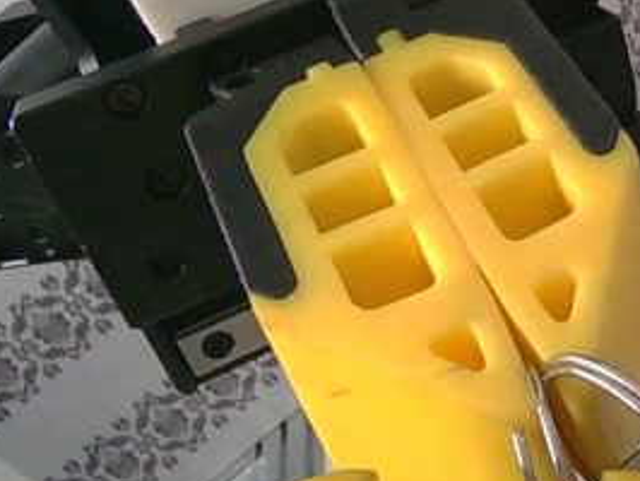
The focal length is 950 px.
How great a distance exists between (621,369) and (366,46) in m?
0.062

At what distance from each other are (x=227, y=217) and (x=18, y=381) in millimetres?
770

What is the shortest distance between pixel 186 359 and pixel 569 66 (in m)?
0.096

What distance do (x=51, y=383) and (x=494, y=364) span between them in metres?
0.793

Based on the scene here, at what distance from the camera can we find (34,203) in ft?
0.886

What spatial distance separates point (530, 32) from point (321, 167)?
36 millimetres

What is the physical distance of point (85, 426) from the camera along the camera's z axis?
2.847 feet

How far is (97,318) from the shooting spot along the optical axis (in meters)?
0.828

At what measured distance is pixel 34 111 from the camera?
15.1 centimetres

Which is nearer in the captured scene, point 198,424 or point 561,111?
point 561,111

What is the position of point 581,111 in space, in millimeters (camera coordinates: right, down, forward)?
(34, -17, 119)

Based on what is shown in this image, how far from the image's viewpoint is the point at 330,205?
4.89 inches

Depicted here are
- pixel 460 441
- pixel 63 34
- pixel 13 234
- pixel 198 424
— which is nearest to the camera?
pixel 460 441

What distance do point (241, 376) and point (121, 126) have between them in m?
0.712

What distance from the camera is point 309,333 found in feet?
0.362

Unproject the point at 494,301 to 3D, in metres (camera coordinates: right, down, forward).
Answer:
(0.020, 0.007, 0.107)

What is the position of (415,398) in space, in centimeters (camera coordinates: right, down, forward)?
(1.1, 1.7, 10.4)

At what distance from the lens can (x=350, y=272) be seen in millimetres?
117

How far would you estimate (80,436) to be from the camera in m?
0.872

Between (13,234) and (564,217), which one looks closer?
(564,217)

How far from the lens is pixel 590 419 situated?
0.099m

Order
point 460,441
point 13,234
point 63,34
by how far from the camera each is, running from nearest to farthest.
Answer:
point 460,441, point 63,34, point 13,234
